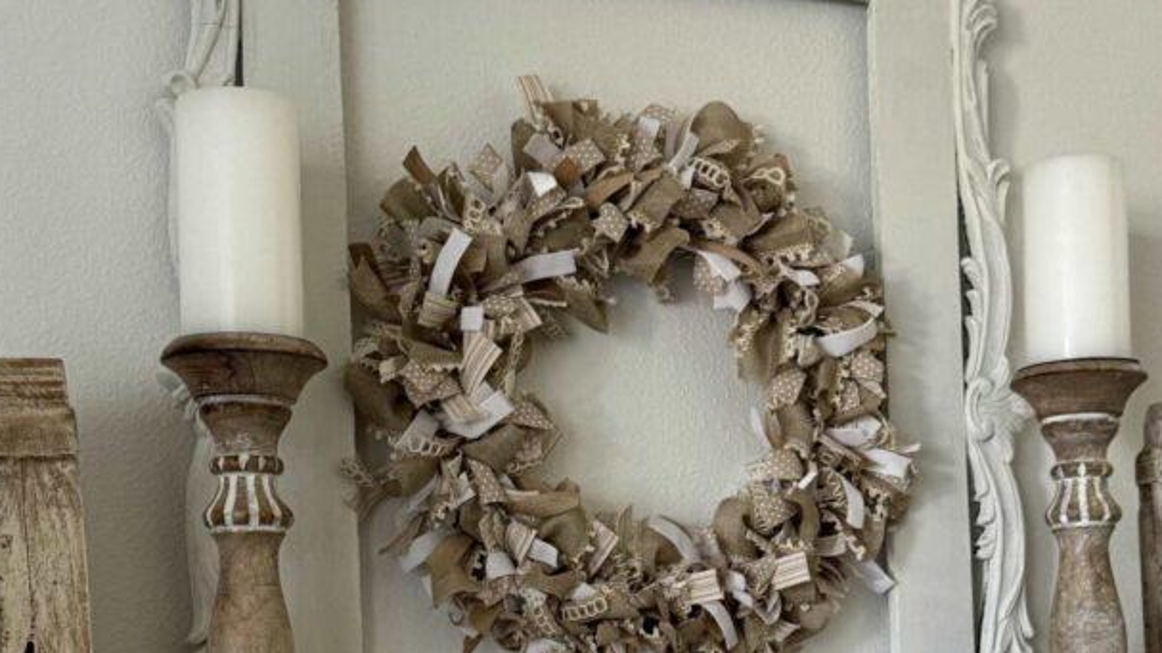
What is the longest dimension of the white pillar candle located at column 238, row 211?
Around 0.15 metres.
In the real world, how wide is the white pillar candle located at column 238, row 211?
Around 0.07 metres.
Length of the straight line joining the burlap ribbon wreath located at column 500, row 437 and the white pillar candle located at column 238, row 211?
Around 0.26 metres.
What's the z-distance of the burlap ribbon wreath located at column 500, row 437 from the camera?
Around 1.77 metres.
